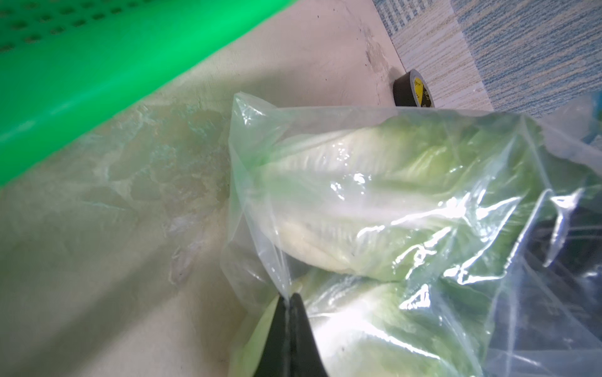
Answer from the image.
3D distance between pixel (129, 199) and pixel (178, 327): 0.073 metres.
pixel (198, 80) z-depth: 0.157 metres.
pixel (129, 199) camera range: 0.119 metres.
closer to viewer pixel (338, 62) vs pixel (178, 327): Pixel (178, 327).
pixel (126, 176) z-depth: 0.120 metres.
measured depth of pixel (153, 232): 0.122 metres.
